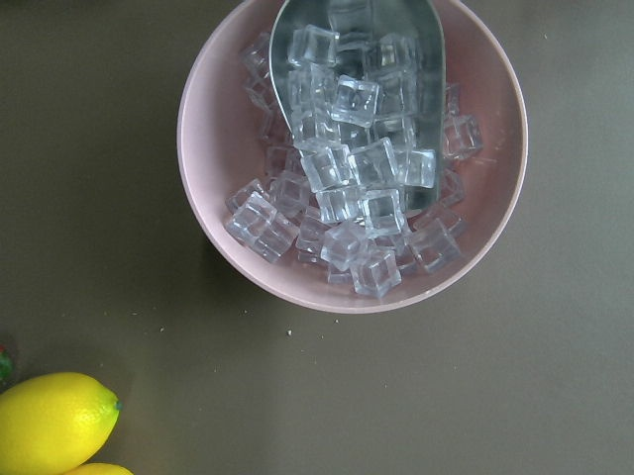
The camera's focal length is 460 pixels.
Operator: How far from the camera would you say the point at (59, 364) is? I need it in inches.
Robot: 14.0 in.
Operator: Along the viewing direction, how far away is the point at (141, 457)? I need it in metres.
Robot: 0.354 m.
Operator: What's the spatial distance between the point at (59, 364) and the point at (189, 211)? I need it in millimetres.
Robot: 156 mm.
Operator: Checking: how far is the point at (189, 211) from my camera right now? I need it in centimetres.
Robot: 35.9 cm.
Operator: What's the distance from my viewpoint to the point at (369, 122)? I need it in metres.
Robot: 0.270 m.
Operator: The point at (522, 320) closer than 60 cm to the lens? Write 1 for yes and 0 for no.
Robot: 1
